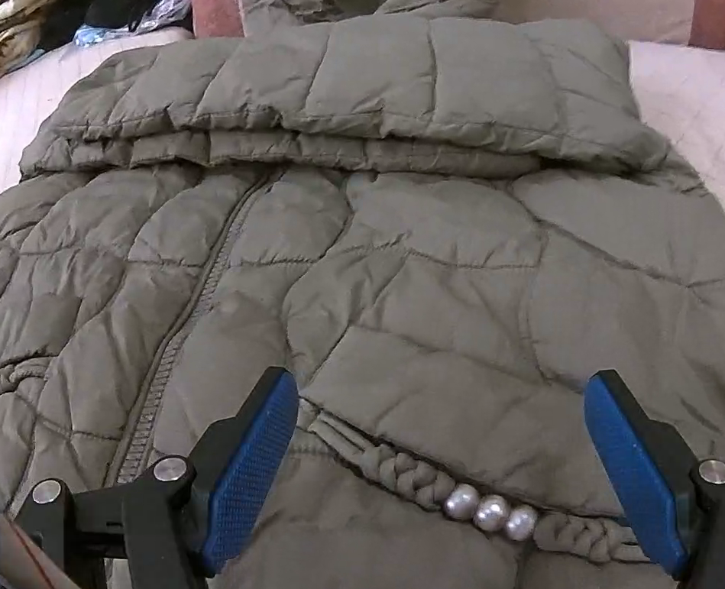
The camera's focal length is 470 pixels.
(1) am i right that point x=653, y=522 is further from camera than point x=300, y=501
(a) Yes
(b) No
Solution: b
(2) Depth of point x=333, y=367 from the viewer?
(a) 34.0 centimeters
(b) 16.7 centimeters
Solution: b
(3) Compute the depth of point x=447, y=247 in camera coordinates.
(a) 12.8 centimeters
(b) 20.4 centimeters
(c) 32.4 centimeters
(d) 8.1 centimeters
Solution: b
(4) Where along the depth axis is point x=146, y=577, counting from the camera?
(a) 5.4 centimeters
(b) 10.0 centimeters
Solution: a
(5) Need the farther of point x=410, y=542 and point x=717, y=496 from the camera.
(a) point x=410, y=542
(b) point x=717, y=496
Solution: a
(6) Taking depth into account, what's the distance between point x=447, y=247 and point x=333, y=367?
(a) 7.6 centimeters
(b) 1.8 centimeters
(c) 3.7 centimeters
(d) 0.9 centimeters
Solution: a
